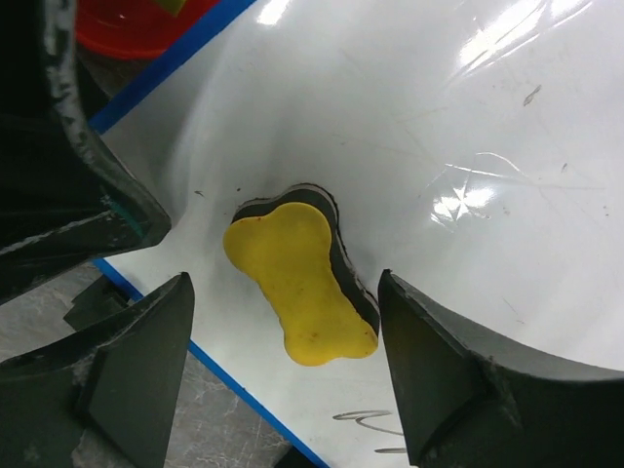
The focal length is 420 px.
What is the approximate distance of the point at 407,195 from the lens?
14.6cm

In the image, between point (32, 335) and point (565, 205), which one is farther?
point (32, 335)

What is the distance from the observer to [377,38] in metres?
0.12

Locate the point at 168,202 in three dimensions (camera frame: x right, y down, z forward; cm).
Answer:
(-5.4, -1.2, 15.4)

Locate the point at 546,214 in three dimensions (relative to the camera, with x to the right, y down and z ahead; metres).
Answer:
(0.080, -0.006, 0.147)

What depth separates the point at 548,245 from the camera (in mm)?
153

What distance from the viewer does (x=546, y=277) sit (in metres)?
0.16

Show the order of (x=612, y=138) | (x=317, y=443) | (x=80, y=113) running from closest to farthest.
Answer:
(x=80, y=113), (x=612, y=138), (x=317, y=443)

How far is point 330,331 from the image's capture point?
158 mm

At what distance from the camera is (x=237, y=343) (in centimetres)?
19.3

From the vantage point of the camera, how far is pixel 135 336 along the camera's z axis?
89 millimetres

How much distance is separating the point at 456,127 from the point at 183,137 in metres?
0.09

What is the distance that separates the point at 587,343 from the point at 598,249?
4.8cm

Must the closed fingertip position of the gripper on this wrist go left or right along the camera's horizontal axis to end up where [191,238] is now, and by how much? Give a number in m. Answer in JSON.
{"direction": "left", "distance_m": 0.038}

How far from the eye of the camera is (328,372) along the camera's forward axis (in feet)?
0.66

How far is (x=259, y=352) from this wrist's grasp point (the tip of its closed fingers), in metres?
0.06

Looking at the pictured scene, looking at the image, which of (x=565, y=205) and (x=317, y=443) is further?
(x=317, y=443)

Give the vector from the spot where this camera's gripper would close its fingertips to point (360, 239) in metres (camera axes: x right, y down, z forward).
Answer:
(0.027, -0.015, 0.007)

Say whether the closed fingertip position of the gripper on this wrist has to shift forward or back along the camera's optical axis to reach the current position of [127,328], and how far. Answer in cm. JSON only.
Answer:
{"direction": "back", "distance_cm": 5.8}

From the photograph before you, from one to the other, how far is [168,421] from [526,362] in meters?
0.09

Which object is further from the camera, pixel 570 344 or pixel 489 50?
pixel 570 344

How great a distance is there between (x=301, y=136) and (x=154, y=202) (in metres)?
0.05

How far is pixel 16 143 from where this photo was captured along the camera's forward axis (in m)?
0.07

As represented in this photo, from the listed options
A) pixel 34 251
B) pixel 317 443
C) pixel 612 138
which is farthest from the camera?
pixel 317 443

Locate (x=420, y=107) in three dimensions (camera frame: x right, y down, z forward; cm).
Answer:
(3.3, -3.9, 13.0)

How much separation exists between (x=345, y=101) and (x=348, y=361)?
0.12 meters

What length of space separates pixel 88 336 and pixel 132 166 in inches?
3.10
